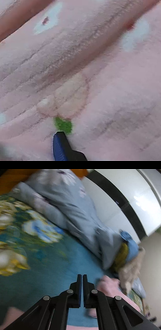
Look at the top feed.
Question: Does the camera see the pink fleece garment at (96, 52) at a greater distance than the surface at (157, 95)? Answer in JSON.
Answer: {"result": true}

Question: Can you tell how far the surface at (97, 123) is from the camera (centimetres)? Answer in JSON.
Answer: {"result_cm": 10.8}

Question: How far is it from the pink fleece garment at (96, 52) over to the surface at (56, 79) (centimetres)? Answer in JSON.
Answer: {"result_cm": 3.5}

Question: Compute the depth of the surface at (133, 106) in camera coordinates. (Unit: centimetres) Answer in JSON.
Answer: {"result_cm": 9.7}

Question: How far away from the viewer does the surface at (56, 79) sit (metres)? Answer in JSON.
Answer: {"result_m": 0.133}

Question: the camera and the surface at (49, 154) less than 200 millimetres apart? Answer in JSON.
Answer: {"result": true}

